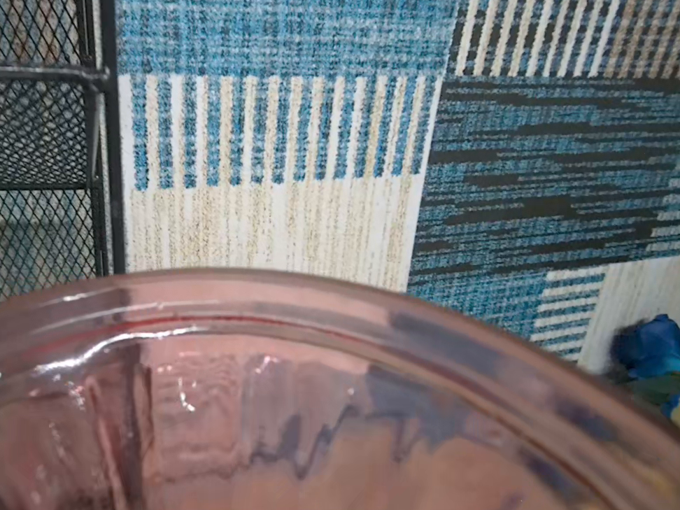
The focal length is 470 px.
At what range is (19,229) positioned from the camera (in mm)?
224

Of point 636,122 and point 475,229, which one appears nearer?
point 475,229

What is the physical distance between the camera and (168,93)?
0.843 feet

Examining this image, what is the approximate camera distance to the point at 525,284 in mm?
459

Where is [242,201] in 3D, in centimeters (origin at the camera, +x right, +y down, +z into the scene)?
(-6.4, -3.2, 30.1)

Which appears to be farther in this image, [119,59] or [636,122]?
[636,122]

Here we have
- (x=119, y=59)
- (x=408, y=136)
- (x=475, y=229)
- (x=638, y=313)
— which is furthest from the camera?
(x=638, y=313)

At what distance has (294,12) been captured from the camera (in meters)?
0.283

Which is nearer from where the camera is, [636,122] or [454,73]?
[454,73]

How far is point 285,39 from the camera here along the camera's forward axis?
28.5 cm

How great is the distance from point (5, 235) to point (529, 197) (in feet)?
1.254

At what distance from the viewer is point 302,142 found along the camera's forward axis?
0.312m

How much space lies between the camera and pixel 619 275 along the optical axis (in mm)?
516

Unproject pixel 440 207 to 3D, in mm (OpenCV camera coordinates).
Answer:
(67, -32, 387)

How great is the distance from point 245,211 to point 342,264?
0.087m

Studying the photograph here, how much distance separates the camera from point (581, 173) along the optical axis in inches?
17.63

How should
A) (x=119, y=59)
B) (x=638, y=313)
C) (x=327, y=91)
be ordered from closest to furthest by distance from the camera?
(x=119, y=59) → (x=327, y=91) → (x=638, y=313)

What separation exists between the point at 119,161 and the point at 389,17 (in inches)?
7.34

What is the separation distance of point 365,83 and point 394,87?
0.071ft

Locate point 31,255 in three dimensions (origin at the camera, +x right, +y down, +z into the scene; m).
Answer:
(-0.172, -0.001, 0.230)

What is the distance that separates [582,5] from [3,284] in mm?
414

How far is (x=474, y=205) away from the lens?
40.3cm

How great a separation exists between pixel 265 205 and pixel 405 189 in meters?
0.108
